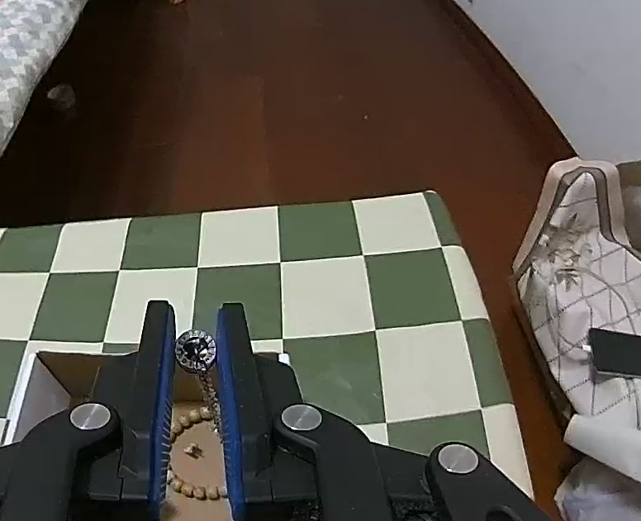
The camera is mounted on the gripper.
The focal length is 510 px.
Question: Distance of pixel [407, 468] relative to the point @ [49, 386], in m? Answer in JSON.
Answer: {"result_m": 0.33}

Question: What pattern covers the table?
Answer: Green and white checks

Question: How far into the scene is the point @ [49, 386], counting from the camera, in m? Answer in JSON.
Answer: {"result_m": 0.32}

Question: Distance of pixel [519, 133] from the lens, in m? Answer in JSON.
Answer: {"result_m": 1.27}

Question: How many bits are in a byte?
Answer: Eight bits

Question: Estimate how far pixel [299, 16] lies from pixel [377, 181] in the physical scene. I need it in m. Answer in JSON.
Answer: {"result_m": 0.91}

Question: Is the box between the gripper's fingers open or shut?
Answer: Open

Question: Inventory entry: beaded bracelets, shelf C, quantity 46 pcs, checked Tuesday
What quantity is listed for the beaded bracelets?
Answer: The listed quantity is 46 pcs.

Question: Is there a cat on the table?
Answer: No, there isn't

